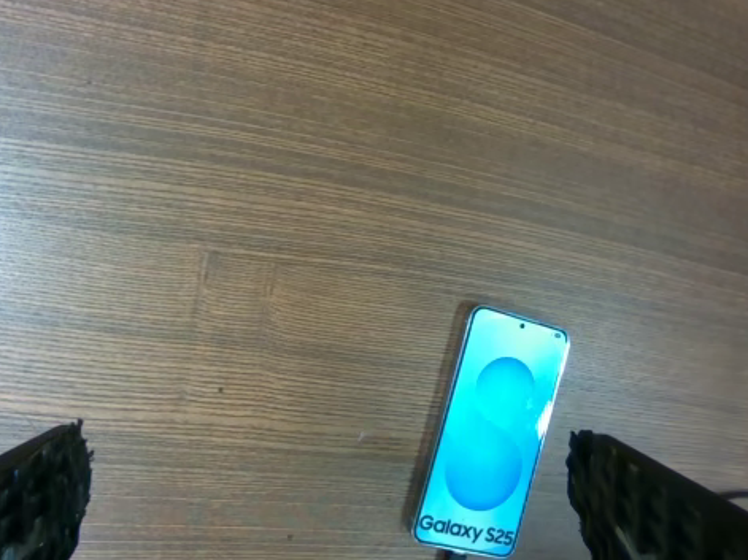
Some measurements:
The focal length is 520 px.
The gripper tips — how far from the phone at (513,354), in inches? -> 9.7 inches
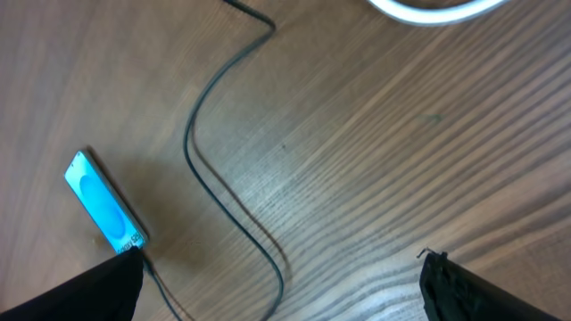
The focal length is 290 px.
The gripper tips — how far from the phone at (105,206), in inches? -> 14.0 inches
